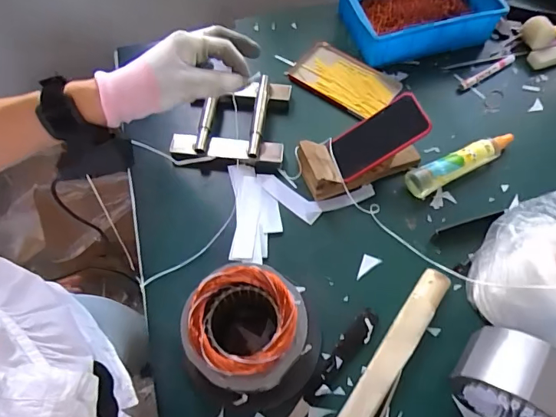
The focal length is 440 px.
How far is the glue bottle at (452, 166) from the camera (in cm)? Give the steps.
Edges: (409, 191), (512, 133)
Physical size ≈ 20.5 cm
Apparent size = √((512 − 409)² + (191 − 133)²) = 118 px
Depth = focal length × physical size ÷ apparent size = 440 × 20.5 ÷ 118 = 76.4 cm
